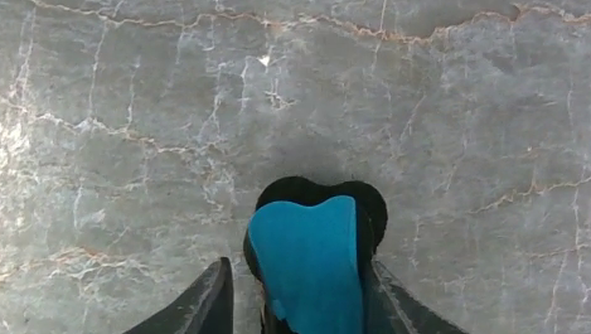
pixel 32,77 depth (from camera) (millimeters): 159
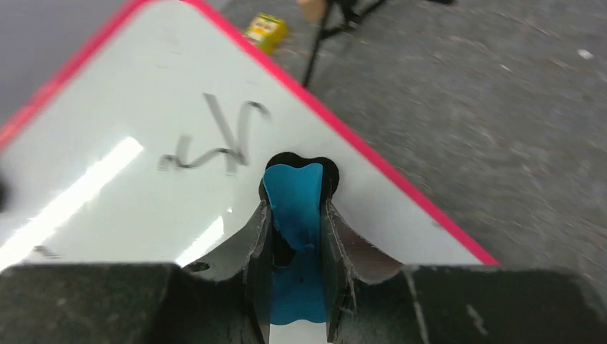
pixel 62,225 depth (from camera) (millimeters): 144
